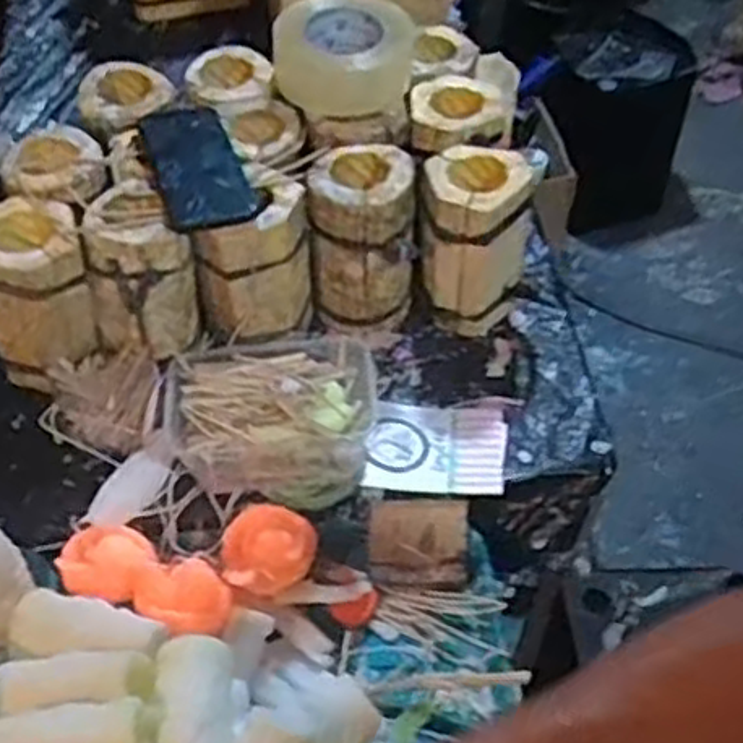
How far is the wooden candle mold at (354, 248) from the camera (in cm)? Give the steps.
Edge pixels: (361, 144), (361, 331)
Real size parallel to the image plane: about 16.9 cm
Size in the image = 331 - 144 = 187 px
Focal length: about 1000 px
Depth = focal length * real size / size in the image = 1000 * 16.9 / 187 = 90.4 cm
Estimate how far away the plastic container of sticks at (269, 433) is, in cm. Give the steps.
Edge pixels: (161, 422), (373, 422)
Real size parallel to the image plane: about 17.6 cm
Size in the image = 373 - 161 = 212 px
Depth = focal length * real size / size in the image = 1000 * 17.6 / 212 = 83.0 cm
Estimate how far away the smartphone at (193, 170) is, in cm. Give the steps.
Edge pixels: (177, 108), (220, 226)
Real size parallel to the image plane: about 10.7 cm
Size in the image = sqrt((220 - 177)^2 + (226 - 108)^2) = 126 px
Depth = focal length * real size / size in the image = 1000 * 10.7 / 126 = 84.9 cm
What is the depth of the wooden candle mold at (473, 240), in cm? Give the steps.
Edge pixels: (491, 147), (456, 334)
Real size parallel to the image plane: about 17.2 cm
Size in the image = sqrt((491 - 456)^2 + (334 - 147)^2) = 190 px
Depth = focal length * real size / size in the image = 1000 * 17.2 / 190 = 90.5 cm
